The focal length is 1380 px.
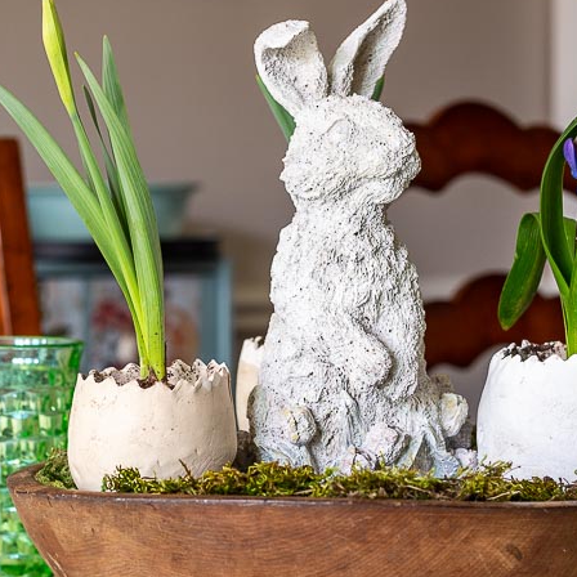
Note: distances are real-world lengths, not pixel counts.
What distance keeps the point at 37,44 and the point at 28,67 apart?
0.17 feet

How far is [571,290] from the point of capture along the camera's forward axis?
2.08ft

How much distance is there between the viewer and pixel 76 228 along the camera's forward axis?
2424 millimetres

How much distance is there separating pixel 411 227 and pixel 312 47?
2435 millimetres

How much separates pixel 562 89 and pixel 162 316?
2.65 metres

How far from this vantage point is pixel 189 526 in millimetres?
540

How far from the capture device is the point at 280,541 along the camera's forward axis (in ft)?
1.75

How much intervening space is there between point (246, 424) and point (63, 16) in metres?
2.21

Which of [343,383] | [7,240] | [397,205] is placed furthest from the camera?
[397,205]

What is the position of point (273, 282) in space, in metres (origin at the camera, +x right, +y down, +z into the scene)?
(-0.01, 0.00, 0.67)

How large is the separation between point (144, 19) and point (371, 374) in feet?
7.55

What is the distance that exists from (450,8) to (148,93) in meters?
0.74

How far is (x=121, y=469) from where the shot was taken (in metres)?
0.59

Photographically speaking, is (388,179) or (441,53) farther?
(441,53)

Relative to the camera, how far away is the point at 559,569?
55cm

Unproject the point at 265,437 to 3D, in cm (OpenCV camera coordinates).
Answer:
(-1, 7, 63)

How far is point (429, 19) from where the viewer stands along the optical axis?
122 inches

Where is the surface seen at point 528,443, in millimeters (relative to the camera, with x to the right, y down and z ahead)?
(107, 69, 612)

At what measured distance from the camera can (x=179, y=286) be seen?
2.46 m

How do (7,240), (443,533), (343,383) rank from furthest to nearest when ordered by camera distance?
(7,240) > (343,383) > (443,533)

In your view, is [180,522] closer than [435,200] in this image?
Yes

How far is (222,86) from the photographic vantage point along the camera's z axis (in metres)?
2.89

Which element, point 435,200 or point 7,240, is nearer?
point 7,240
